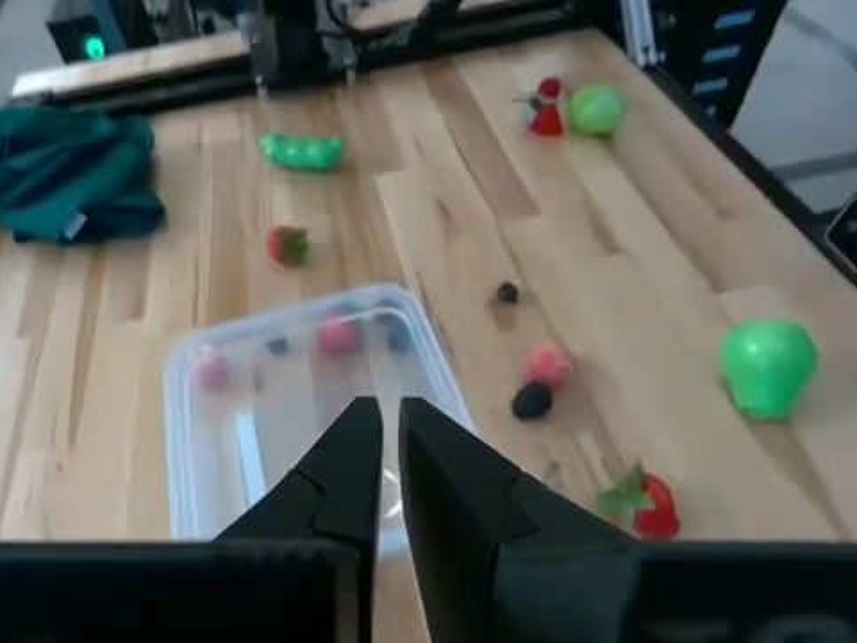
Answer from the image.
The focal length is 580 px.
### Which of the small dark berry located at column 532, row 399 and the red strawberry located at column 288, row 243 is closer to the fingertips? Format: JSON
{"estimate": "small dark berry"}

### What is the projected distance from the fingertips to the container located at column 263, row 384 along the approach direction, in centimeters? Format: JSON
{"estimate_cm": 30.3}

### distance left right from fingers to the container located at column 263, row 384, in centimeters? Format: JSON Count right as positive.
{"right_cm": -7.4}

